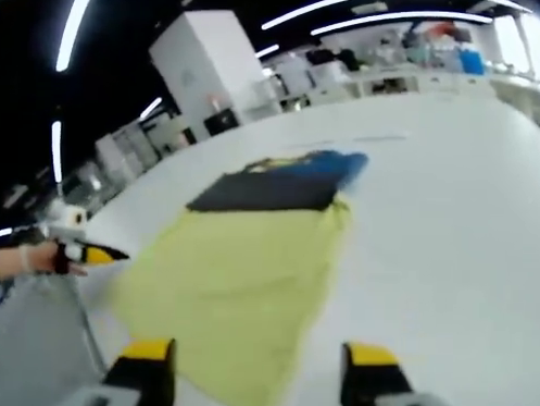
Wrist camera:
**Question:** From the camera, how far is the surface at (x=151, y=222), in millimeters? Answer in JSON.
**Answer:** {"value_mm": 537}

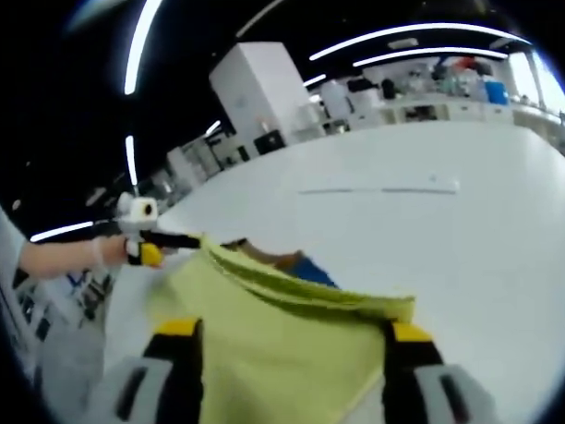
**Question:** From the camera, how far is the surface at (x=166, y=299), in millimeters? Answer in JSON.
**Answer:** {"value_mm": 259}

